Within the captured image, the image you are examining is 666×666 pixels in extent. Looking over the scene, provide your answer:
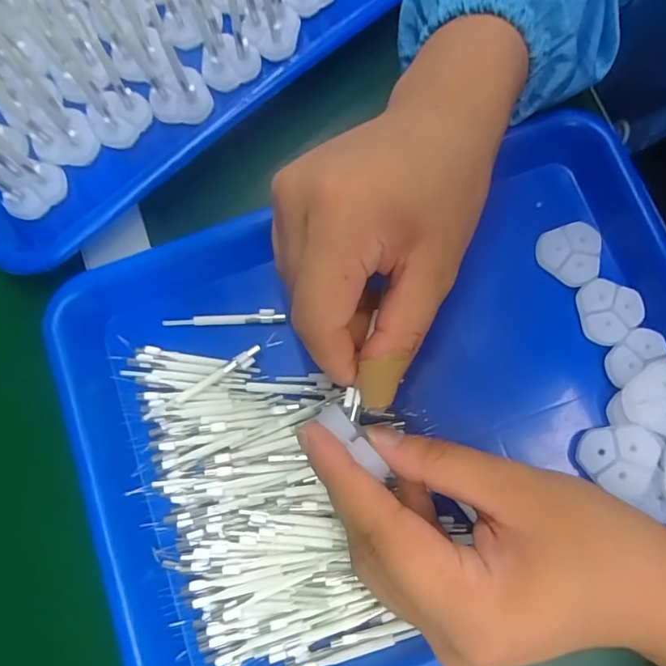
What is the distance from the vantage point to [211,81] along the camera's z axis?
1.075 feet

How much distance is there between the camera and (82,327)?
284 millimetres

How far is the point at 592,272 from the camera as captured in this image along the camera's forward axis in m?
0.272

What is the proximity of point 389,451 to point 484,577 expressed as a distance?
5.7 cm

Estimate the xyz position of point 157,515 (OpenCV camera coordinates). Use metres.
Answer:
(-0.093, 0.098, 0.261)

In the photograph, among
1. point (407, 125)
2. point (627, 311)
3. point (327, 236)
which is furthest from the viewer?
point (627, 311)

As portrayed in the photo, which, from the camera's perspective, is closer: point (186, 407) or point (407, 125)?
point (407, 125)

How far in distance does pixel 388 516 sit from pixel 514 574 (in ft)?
0.150

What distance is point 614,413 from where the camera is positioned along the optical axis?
0.823 feet

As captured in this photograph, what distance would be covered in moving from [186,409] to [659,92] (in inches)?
13.62

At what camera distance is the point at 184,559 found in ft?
0.800

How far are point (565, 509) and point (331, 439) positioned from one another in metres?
0.090

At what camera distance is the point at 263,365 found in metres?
0.279

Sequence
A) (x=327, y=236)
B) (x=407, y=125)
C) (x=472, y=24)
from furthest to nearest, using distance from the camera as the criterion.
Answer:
(x=472, y=24) > (x=407, y=125) > (x=327, y=236)

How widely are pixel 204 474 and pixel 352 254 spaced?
0.487ft

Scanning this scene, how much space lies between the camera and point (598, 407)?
0.263 meters

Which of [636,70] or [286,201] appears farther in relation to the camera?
[636,70]

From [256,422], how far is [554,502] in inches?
6.06

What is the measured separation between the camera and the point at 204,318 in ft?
0.948

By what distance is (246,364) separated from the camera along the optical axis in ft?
0.903

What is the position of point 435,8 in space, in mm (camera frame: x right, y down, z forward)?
(51, -158, 249)

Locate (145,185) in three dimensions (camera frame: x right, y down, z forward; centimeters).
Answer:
(-10.4, -8.1, 28.9)

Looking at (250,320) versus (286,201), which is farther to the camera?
(250,320)
